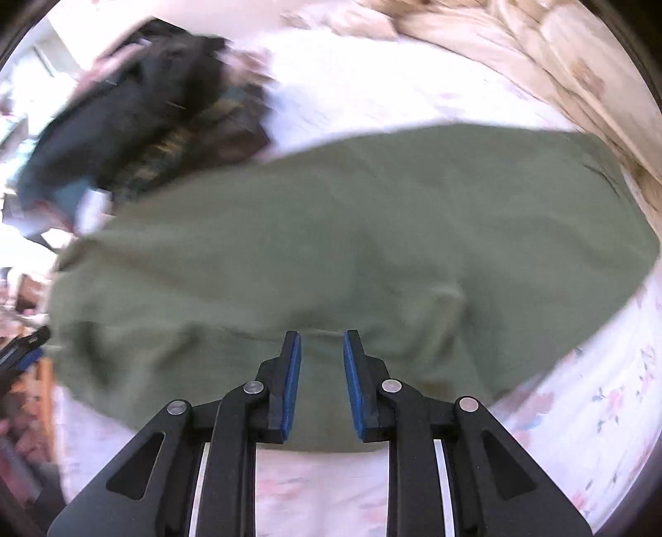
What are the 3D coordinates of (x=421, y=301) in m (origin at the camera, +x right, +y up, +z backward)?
(0.059, -0.018, -0.152)

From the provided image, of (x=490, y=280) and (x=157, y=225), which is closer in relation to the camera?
(x=490, y=280)

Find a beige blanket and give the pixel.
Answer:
(570, 62)

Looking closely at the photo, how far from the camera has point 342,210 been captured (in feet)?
0.634

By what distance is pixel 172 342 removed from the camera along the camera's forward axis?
0.163 m

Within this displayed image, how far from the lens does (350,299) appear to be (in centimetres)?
16.6

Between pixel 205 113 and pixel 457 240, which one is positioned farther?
pixel 205 113

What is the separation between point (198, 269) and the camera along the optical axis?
0.190 metres

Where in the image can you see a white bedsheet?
[587, 417]

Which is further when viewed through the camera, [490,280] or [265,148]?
[265,148]

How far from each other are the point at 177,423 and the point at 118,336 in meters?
0.179

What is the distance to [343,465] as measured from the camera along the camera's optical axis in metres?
0.125

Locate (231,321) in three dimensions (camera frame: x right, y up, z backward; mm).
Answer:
(-69, -35, -170)

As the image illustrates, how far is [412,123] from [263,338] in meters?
0.268

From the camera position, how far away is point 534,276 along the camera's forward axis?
133 mm

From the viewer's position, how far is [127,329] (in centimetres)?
17.0

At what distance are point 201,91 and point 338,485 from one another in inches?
14.93

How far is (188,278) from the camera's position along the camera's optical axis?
7.44 inches

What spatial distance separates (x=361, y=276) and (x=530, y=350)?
0.127 metres
